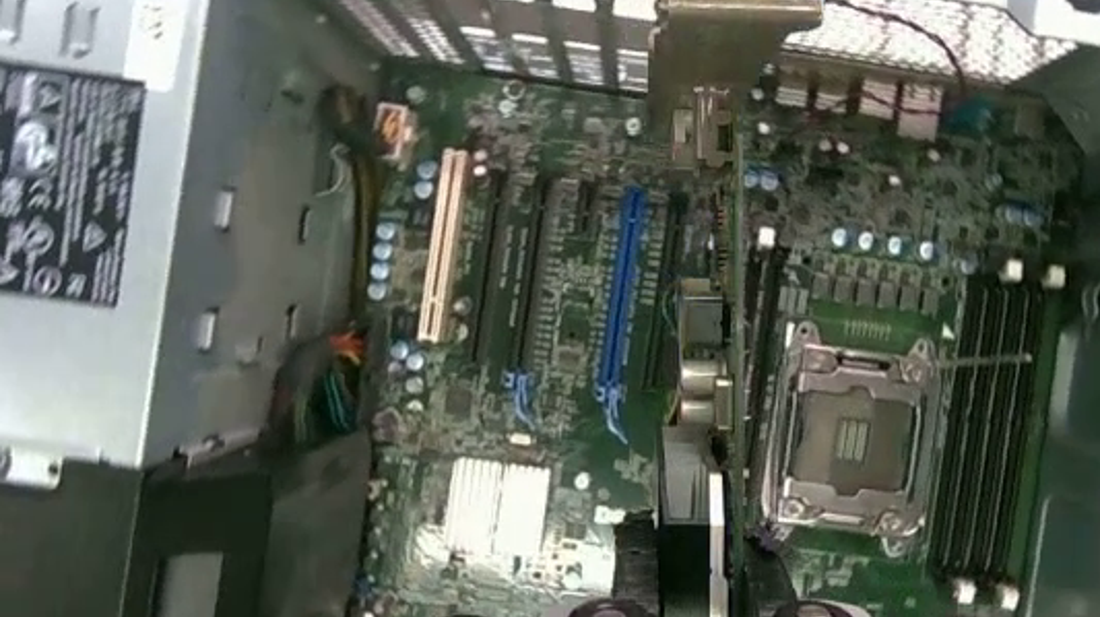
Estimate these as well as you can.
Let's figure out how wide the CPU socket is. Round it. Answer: 8cm
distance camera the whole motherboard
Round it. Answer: 37cm
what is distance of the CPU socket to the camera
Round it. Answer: 37cm
